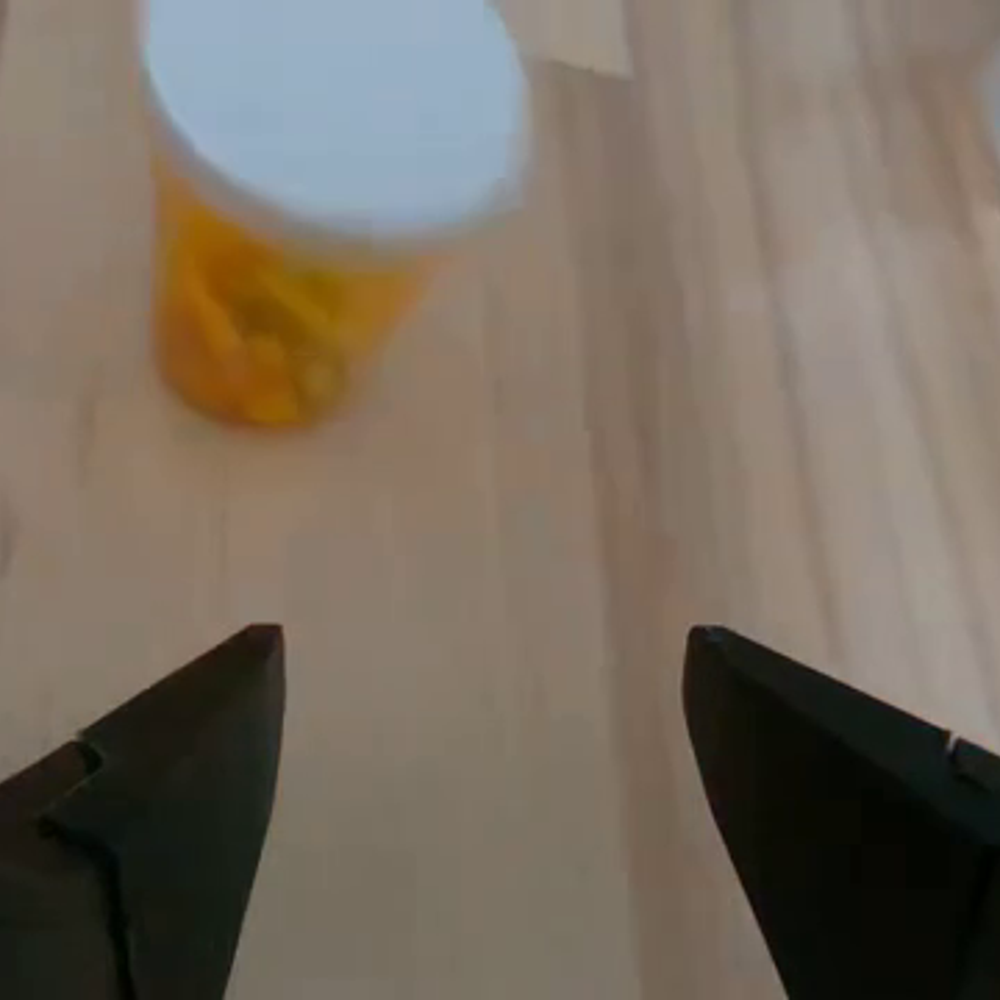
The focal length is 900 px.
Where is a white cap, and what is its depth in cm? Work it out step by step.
Pixel: (340, 109)
Opposite edges: (159, 125), (526, 125)
Size in pixels = 526 − 159 = 367 px
True size ≈ 4.1 cm
Depth = focal length × true size ÷ size in pixels = 900 × 4.1 ÷ 367 = 10.1 cm
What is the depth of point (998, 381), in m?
0.214
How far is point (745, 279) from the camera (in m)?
0.201
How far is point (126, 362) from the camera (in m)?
0.153
